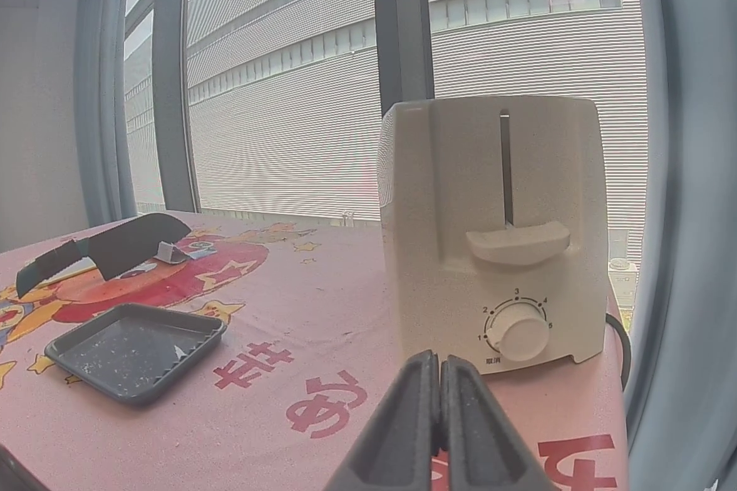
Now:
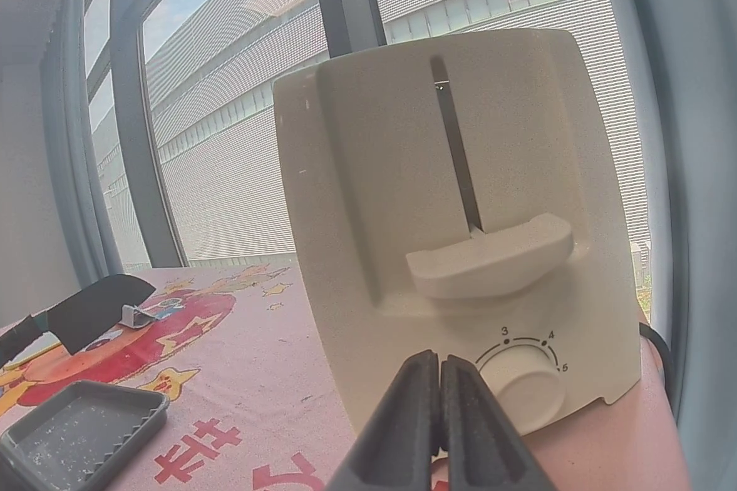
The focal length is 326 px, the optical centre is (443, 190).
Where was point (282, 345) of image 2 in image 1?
[319, 291]
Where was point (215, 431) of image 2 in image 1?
[268, 352]
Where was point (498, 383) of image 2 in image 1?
[506, 326]
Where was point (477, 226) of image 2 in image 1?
[510, 222]
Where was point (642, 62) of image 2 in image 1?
[662, 84]
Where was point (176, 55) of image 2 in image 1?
[211, 4]
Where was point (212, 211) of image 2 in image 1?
[233, 159]
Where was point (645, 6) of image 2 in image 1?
[674, 33]
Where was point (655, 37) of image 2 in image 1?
[678, 64]
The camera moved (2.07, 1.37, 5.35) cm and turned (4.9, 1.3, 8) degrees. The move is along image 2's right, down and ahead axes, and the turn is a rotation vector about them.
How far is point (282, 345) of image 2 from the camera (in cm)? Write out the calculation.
In image 1: (319, 291)
Lens distortion: too large to triangulate
Depth ≈ 23.8 cm
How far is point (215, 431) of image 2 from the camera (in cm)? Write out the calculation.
In image 1: (268, 352)
Lens distortion: too large to triangulate
Depth ≈ 13.9 cm
